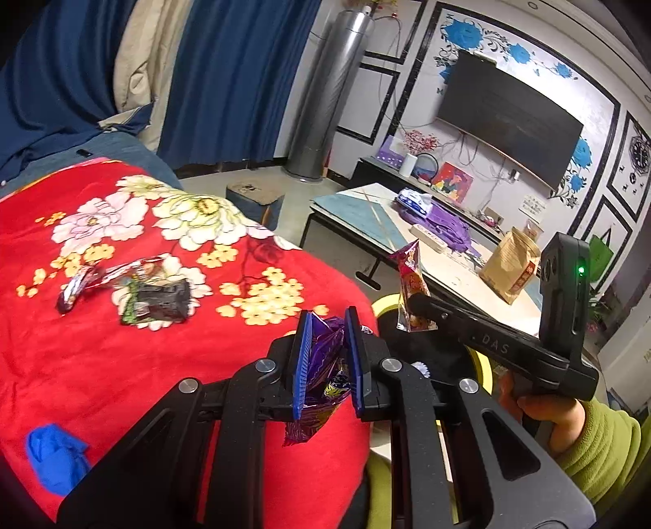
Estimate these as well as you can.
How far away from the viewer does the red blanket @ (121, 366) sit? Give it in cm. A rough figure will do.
14 centimeters from the camera.
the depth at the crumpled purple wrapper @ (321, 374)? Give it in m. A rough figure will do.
Close to 0.10 meters.
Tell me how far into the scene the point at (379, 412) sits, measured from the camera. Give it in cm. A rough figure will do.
Around 6 centimeters.
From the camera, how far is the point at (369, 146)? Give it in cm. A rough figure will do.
226 centimeters from the camera.
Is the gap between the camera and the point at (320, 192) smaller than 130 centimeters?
no
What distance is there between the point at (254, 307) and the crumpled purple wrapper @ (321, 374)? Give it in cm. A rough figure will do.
Straight line: 17 centimeters.
